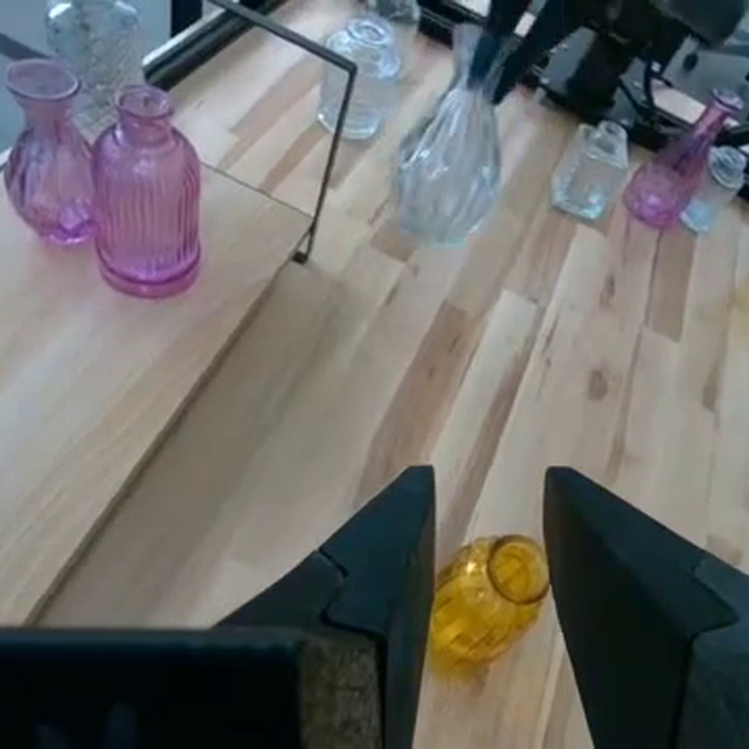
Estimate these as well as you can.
### If sunlight bounced off a mirror at the pink vase located at (148,167) and landed on the yellow vase located at (489,593), which way in the frame would the reflected light travel, left or right?
right

### In this frame rotated by 180 degrees, is the pink vase located at (148,167) to the right or left of the yellow vase located at (489,593)?
right

### Rotating the picture 90 degrees counterclockwise, which would sit farther right, the pink vase located at (148,167) or the yellow vase located at (489,593)?
the yellow vase

